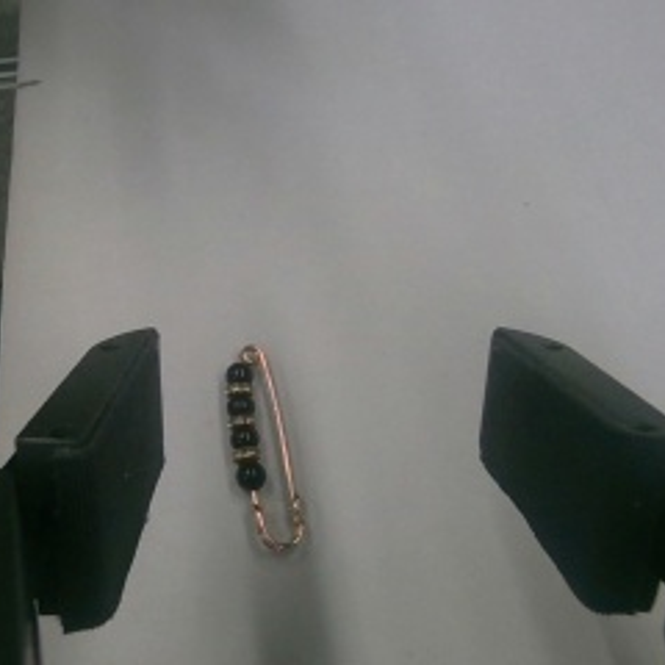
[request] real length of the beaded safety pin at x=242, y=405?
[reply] 2.1 in
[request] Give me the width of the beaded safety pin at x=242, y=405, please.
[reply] 0.6 in
